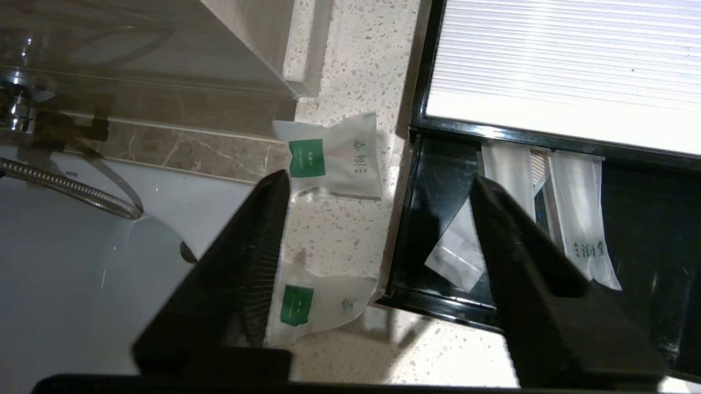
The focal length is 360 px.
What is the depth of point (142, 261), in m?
1.029
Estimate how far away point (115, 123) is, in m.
0.643
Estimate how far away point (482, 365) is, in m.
0.271
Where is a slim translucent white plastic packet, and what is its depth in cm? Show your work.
Pixel: (334, 166)
Opposite edges: (290, 161), (376, 154)
Size in the image = √((376 - 290)² + (161 - 154)²) = 86 px
Actual size ≈ 6.5 cm
Distance = focal length · actual size / size in the image = 360 · 6.5 / 86 = 27.2 cm
